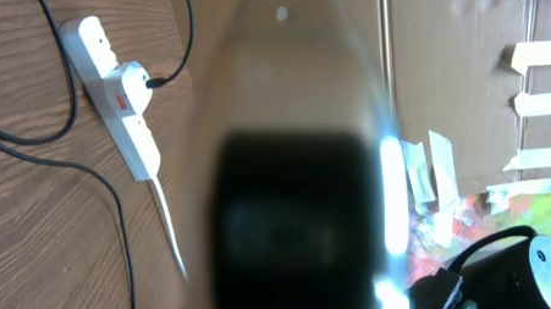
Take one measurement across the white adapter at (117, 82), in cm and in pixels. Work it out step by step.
Real size: about 19.5 cm
Endpoints: (83, 20), (159, 159)
Apparent size = sqrt((159 - 83)^2 + (159 - 20)^2) = 158 px
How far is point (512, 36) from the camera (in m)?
0.870
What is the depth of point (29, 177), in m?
0.341
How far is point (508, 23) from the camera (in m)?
0.858
